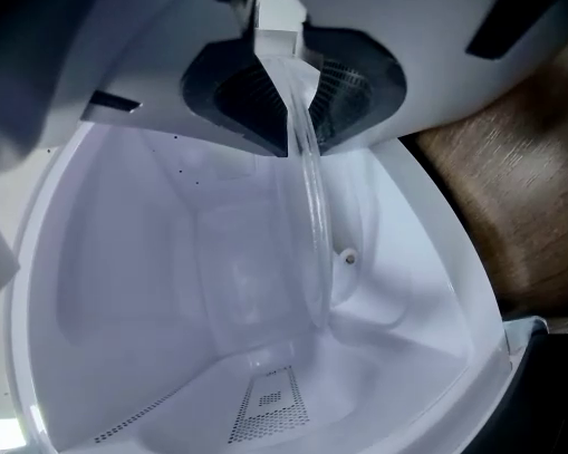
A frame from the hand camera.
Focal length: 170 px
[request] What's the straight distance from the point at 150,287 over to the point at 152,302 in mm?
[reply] approx 19 mm
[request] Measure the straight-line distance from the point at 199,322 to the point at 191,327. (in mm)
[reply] Around 20 mm, point to point.
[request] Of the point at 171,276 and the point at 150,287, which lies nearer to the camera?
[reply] Looks like the point at 150,287.
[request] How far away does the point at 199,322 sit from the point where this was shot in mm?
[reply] The depth is 227 mm.
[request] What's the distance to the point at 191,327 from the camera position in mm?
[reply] Looks like 207 mm.
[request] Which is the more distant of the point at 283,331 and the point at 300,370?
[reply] The point at 283,331 is farther.
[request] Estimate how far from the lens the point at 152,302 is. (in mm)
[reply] 164 mm.
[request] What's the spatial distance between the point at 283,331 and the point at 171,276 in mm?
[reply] It's about 197 mm.
